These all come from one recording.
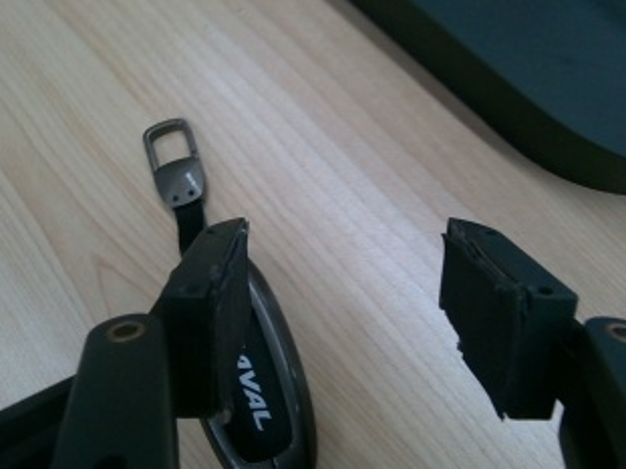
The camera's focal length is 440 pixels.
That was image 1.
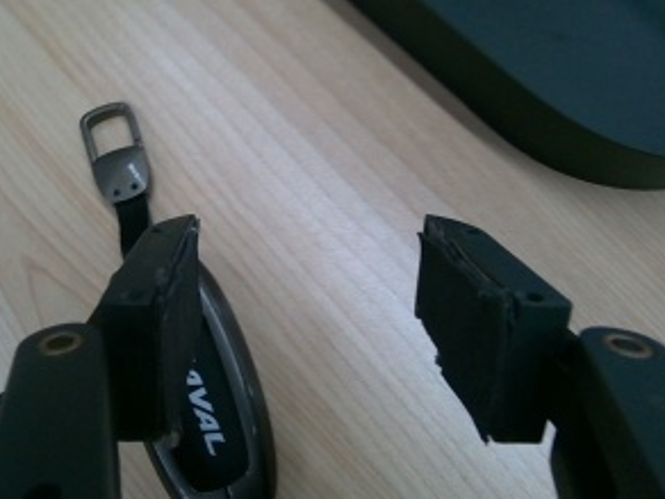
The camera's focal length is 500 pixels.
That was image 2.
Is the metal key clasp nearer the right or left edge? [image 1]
left
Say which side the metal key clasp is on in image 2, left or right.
left
